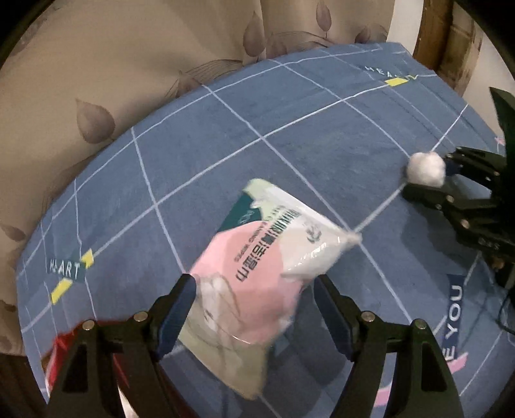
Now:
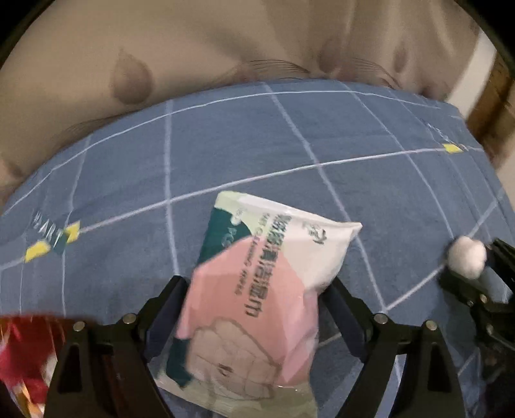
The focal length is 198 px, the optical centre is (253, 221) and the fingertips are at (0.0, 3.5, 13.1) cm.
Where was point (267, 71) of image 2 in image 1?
[205, 74]
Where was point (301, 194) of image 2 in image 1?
[252, 165]
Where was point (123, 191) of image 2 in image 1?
[118, 211]
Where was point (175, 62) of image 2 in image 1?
[125, 95]
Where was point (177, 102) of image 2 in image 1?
[138, 127]
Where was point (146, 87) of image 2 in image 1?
[109, 124]
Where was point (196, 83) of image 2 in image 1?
[149, 106]
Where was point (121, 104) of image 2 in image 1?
[93, 144]
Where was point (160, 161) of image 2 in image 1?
[139, 178]
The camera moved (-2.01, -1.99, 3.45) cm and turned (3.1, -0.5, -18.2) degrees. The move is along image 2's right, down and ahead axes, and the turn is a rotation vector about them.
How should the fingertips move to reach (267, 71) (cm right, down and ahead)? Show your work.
Same point in image 1: (205, 74)
Lens distortion: too large to triangulate
Estimated depth ≈ 21.3 cm
Right of the camera ≈ 1.9 cm
Down from the camera ≈ -20.5 cm
Offset = (right, down, depth) − fingertips = (1.9, -20.5, 21.3) − (0.0, 3.5, 13.1) = (1.9, -24.0, 8.2) cm
If I closed now, would that point be between the fingertips? no
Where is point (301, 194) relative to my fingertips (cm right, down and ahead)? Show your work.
Same point in image 1: (252, 165)
Lens distortion: small
Without the rotation = (252, 165) rotated by (-3.1, 0.5, 18.2) degrees = (269, 179)
Shift in x = 269 − 301 = -32 px
Pixels from centre = 269 − 253 = 16 px
Depth = (focal length × move right − pixels from centre × move ahead) ÷ shift = (198 × (-2.01) − 16 × 3.45) ÷ (-32) = (-397.98 − 55.2) ÷ (-32) = -453.18 ÷ (-32) = 14.2 cm
Right of the camera = (x − centre x) × depth ÷ focal length = (301 − 253) × 14.2 ÷ 198 = 3.4 cm
Down from the camera = (y − centre y) × depth ÷ focal length = (194 − 221) × 14.2 ÷ 198 = -1.9 cm
Offset = (right, down, depth) − fingertips = (3.4, -1.9, 14.2) − (0.0, 3.5, 13.1) = (3.4, -5.4, 1.1) cm
If I closed now, would that point be between the fingertips? no
